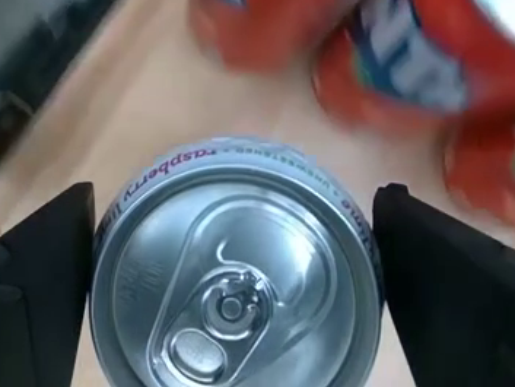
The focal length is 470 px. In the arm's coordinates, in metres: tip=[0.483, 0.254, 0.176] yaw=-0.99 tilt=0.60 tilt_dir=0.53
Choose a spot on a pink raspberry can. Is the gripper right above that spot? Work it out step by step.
Pink raspberry can: pixel (231, 286)
Where the gripper would land: (241, 207)
Offset right in the image ≈ -0.004 m
Offset up in the image ≈ -0.017 m
Image right, in the arm's axes = (cos(yaw), sin(yaw)) = (cos(-0.99), sin(-0.99)) = (0.549, -0.836)
Image up, in the arm's axes = (-sin(yaw), cos(yaw)) = (0.836, 0.549)
Move = offset right · image right + offset up · image up = -0.004 · (0.549, -0.836) + (-0.017) · (0.836, 0.549) = (-0.016, -0.006) m
Goal = tip + move = (0.483, 0.254) + (-0.016, -0.006) = (0.467, 0.248) m
Distance to move = √((-0.016)² + (-0.006)²) = 0.017 m
Lined up (within 0.02 m)? 0.017 < 0.02, so yes
